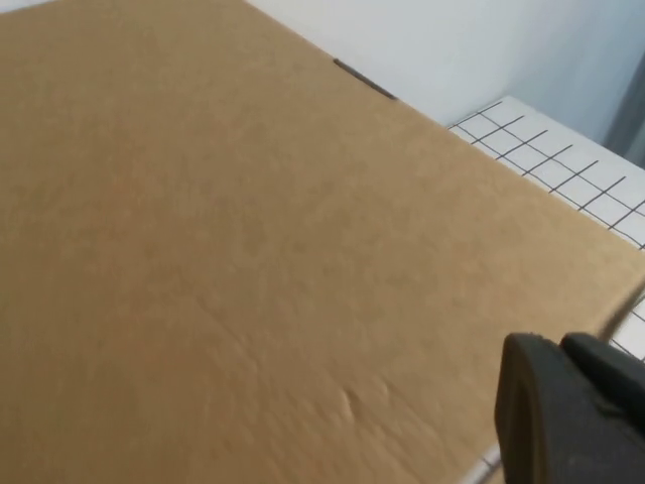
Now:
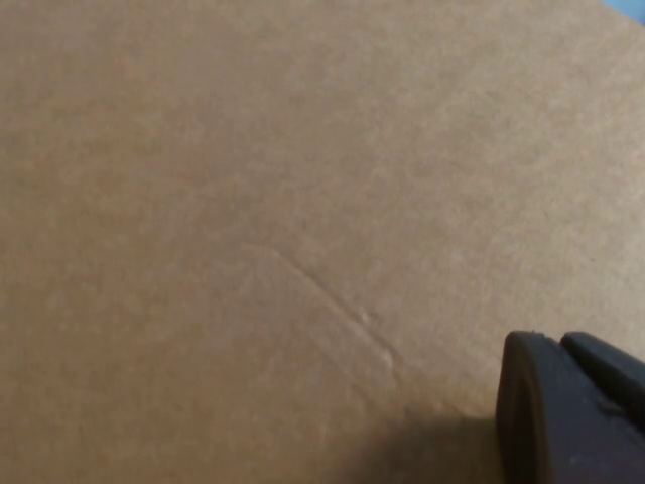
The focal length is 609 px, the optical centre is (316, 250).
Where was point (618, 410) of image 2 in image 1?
on the gripper
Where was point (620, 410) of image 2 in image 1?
on the gripper
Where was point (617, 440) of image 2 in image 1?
on the gripper
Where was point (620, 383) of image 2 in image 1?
on the gripper
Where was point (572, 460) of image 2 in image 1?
on the gripper
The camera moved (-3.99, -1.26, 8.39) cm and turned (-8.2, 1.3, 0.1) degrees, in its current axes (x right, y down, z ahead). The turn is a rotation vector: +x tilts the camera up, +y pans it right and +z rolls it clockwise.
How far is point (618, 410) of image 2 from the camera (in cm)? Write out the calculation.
Match in image 1: it moves with the camera, so can't triangulate
Depth ≈ 8.8 cm
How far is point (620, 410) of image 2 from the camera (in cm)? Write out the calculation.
Match in image 1: it moves with the camera, so can't triangulate
Depth ≈ 8.8 cm
